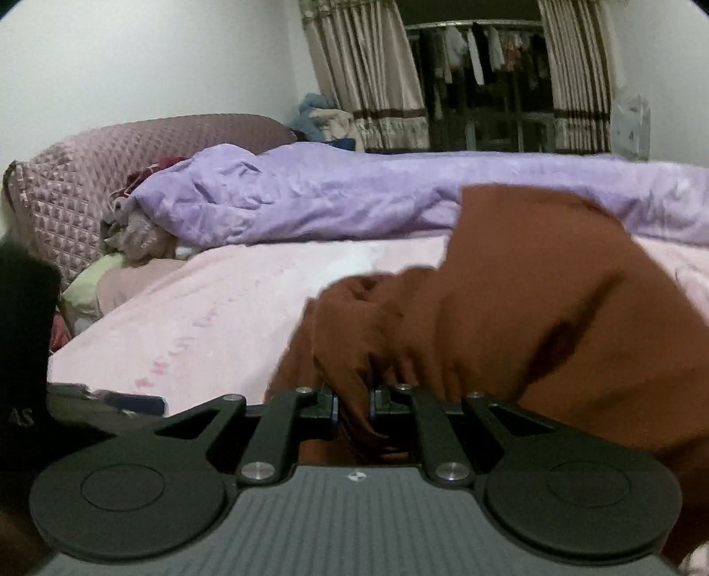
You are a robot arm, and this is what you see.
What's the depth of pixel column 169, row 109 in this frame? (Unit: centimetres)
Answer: 153.6
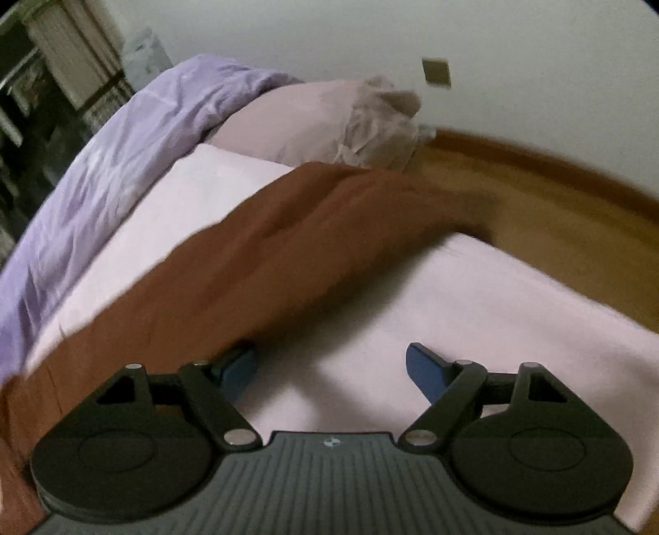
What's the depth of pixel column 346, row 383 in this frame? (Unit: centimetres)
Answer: 15.1
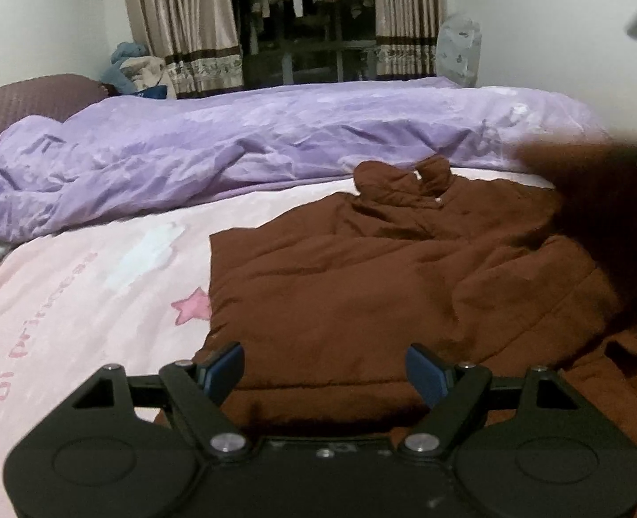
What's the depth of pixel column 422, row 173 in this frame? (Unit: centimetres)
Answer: 36.5
